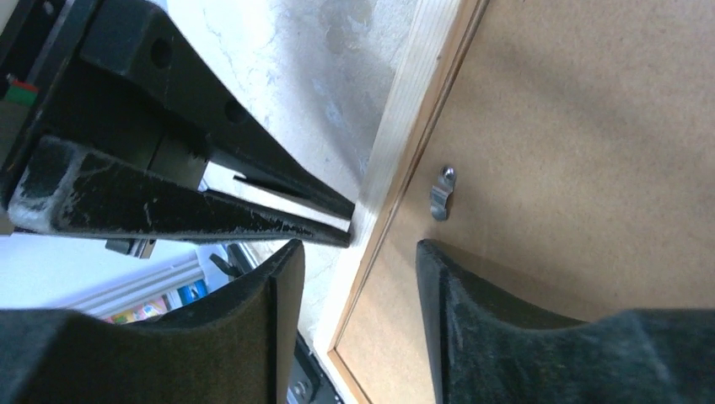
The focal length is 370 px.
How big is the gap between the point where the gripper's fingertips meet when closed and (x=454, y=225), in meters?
0.039

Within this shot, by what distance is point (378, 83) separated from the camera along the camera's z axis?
158mm

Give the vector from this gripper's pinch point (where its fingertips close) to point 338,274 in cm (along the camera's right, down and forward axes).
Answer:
(-1.3, 2.3, 6.0)

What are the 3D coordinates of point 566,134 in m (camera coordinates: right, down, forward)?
(0.053, -0.019, 0.095)

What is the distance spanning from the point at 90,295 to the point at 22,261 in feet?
0.379

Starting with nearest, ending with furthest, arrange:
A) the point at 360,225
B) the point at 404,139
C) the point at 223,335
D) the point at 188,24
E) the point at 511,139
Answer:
1. the point at 223,335
2. the point at 511,139
3. the point at 404,139
4. the point at 360,225
5. the point at 188,24

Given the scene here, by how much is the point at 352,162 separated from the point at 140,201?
0.110 metres

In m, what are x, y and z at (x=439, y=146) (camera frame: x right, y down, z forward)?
(0.027, -0.022, 0.130)

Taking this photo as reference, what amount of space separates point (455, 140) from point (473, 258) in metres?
0.044

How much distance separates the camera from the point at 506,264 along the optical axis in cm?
12.4

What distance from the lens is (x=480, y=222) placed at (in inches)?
4.98

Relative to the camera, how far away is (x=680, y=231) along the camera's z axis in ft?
0.270

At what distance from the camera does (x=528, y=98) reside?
0.100m

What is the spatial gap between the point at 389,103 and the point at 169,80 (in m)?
0.069

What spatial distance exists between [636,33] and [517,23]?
2.8 centimetres

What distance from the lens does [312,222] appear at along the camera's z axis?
0.159 m

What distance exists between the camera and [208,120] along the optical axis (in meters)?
0.117

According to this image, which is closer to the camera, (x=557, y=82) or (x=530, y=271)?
(x=557, y=82)

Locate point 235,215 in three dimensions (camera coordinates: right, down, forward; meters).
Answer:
(-0.046, 0.002, 0.130)

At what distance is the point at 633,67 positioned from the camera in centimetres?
7.9

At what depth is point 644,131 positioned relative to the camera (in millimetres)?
81

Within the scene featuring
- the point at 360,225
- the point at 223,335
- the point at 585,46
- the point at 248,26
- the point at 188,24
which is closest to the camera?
the point at 223,335

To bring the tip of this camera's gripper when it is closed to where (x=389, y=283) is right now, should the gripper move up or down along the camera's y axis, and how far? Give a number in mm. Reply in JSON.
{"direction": "down", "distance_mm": 23}

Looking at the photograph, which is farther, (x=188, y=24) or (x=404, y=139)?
(x=188, y=24)

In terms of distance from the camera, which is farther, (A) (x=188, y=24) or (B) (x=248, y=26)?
(A) (x=188, y=24)

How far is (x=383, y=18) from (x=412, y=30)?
0.040m

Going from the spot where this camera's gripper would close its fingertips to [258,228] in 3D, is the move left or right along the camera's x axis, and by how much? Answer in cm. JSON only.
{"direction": "left", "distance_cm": 3.8}
